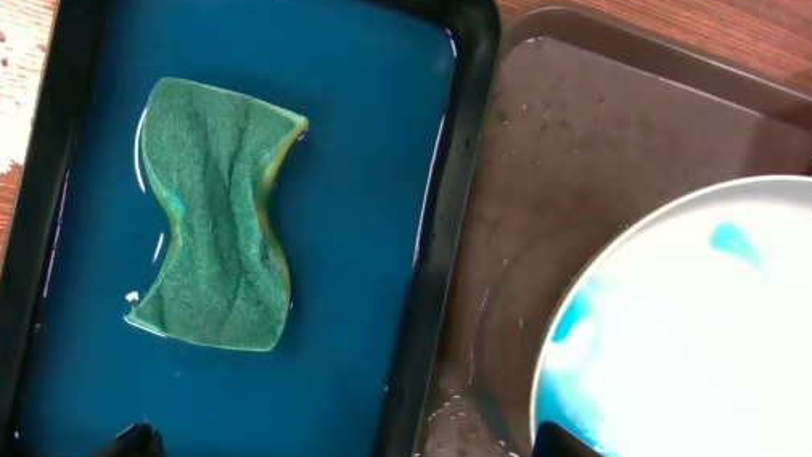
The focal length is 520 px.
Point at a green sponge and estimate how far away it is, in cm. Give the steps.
Pixel: (216, 135)
Opposite edges: (202, 344), (227, 91)
Apparent size = √((227 - 202)² + (344 - 91)²) = 254 px
Actual size ≈ 11.1 cm
Distance from the camera = focal length × actual size / apparent size = 520 × 11.1 / 254 = 22.7 cm
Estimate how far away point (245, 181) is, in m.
0.231
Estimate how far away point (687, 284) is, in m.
0.232
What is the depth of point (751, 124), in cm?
31.9
